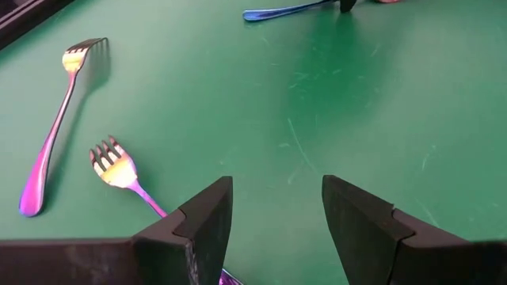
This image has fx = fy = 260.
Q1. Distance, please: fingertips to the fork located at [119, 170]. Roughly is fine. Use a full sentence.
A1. The straight-line distance between the gripper tips and the fork located at [119, 170] is 14 centimeters.

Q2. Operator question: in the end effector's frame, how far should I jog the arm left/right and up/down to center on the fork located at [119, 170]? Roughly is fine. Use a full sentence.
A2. The sideways and vertical offset from the gripper's axis to the fork located at [119, 170] is 11 centimeters to the left and 3 centimeters down.

